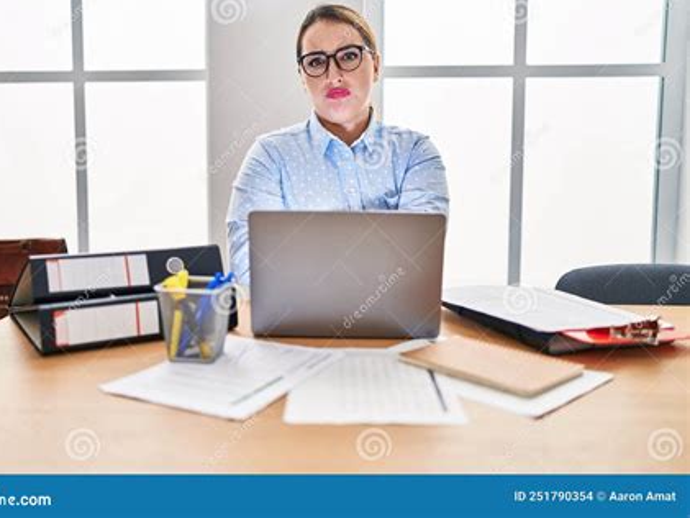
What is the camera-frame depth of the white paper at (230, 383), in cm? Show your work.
Edge pixels: (100, 388), (333, 353)
Actual span across the line of sight: about 32.7 cm
Apparent span = sqrt((333 - 100)^2 + (388 - 353)^2) = 236 px
Focal length: about 610 px
Depth = focal length * actual span / apparent span = 610 * 32.7 / 236 = 84.5 cm
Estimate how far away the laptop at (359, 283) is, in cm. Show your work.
Edge pixels: (249, 275), (443, 275)
Actual span across the line of sight: about 31.8 cm
Apparent span = 443 - 249 = 194 px
Depth = focal length * actual span / apparent span = 610 * 31.8 / 194 = 100.0 cm
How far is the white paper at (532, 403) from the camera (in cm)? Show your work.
Edge pixels: (450, 387), (613, 378)
Actual span across the line of sight: about 21.1 cm
Apparent span = sqrt((613 - 450)^2 + (387 - 378)^2) = 163 px
Depth = focal length * actual span / apparent span = 610 * 21.1 / 163 = 79.0 cm
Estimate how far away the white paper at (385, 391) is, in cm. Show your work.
Edge pixels: (285, 398), (458, 398)
Actual span across the line of sight: about 22.3 cm
Apparent span = 458 - 285 = 173 px
Depth = focal length * actual span / apparent span = 610 * 22.3 / 173 = 78.6 cm
